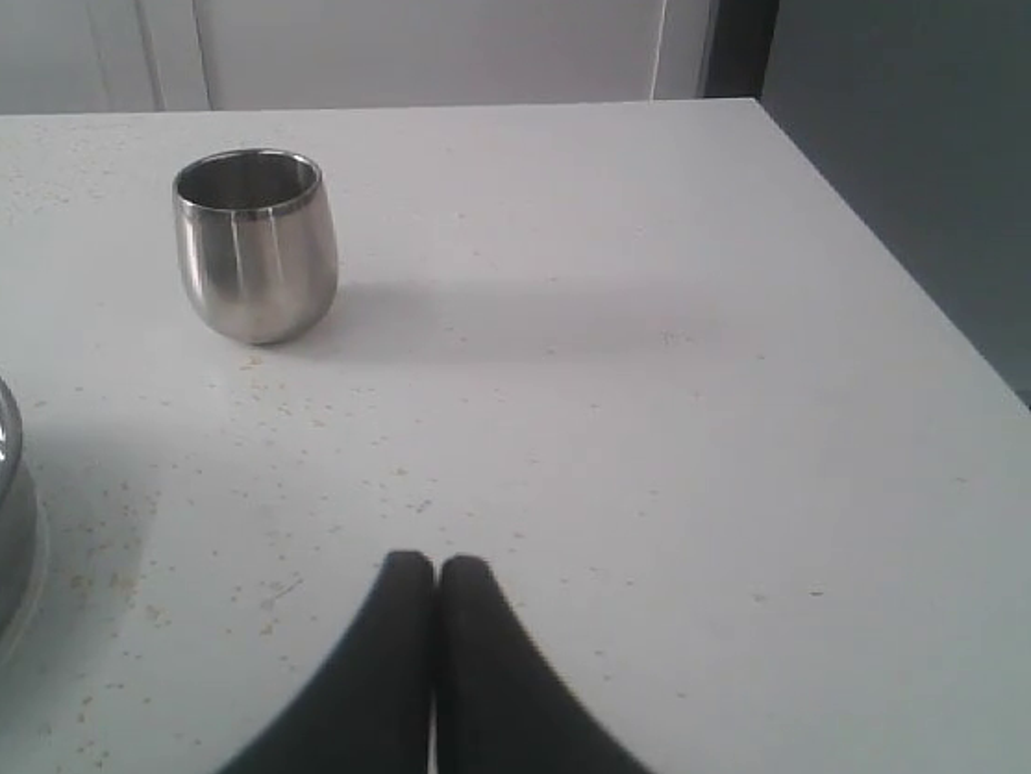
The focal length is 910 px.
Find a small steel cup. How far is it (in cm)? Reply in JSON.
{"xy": [256, 234], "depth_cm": 40.0}
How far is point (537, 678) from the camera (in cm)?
8.7
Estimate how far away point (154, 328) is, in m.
0.46
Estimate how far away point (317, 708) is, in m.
0.08
